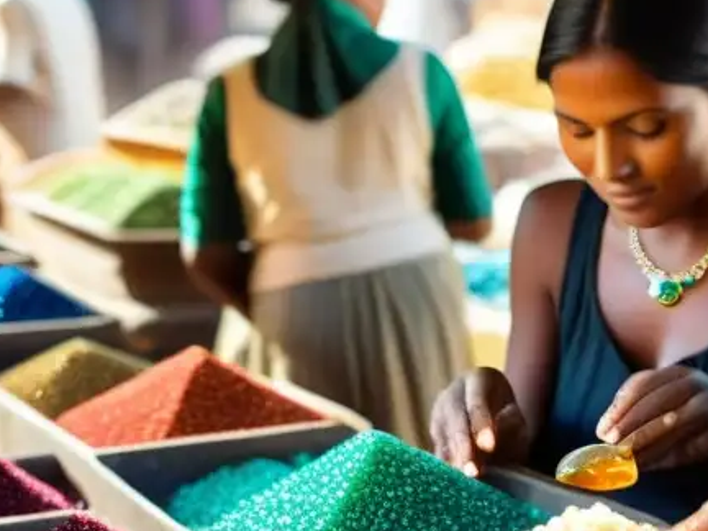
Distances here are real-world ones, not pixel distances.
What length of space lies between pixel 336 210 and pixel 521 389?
1.33 meters

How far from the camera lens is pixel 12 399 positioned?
2.65m

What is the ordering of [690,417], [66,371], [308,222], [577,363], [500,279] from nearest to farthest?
[690,417]
[577,363]
[66,371]
[308,222]
[500,279]

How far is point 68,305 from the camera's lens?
3.43m

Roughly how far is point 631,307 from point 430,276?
1.51 metres

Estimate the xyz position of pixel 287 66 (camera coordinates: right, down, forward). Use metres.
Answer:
(-0.13, -0.40, 3.43)

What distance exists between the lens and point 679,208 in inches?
78.9

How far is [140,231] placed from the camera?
14.0 ft

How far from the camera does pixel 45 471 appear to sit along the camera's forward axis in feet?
7.71

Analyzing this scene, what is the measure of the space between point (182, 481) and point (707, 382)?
0.82 m

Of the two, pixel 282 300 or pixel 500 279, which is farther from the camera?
pixel 500 279

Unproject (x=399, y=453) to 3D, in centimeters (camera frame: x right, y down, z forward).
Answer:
(5, 20, 182)

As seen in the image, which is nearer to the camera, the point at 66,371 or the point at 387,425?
the point at 66,371

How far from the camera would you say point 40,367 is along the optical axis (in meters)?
2.90

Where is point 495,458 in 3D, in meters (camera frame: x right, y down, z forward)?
(0.17, 0.22, 2.00)

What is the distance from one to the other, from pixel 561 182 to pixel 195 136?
140 centimetres

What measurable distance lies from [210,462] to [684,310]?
2.19 feet

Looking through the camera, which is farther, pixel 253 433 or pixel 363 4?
pixel 363 4

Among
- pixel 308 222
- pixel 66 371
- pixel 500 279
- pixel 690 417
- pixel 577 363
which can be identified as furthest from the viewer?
pixel 500 279

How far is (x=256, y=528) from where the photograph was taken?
182cm

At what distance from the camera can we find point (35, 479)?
220 centimetres

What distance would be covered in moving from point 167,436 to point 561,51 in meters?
0.82

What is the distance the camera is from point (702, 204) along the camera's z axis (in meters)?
2.04
